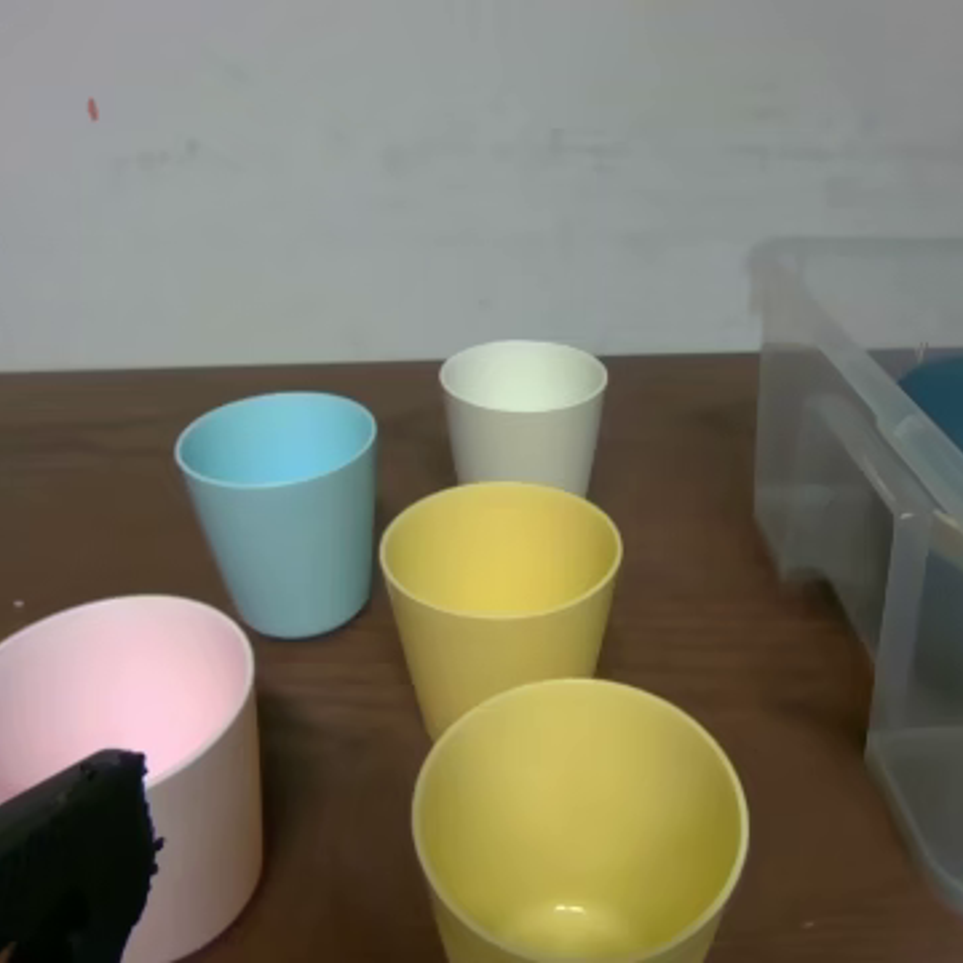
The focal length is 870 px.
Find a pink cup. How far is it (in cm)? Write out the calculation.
Pixel: (124, 672)
Edges: (13, 636), (260, 866)
Span in pixels = √((260 - 13)² + (866 - 636)²) = 338 px
Physical span ≈ 9.6 cm
Depth = focal length × physical span / span in pixels = 870 × 9.6 / 338 = 24.7 cm
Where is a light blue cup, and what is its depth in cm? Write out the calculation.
Pixel: (279, 453)
Edges: (276, 394), (276, 635)
Span in pixels = 635 - 394 = 241 px
Physical span ≈ 9.9 cm
Depth = focal length × physical span / span in pixels = 870 × 9.9 / 241 = 35.7 cm
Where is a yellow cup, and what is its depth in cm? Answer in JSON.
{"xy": [498, 552], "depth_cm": 31.8}
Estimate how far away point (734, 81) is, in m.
0.523
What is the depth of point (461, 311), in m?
0.584
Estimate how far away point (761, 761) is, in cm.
31.1
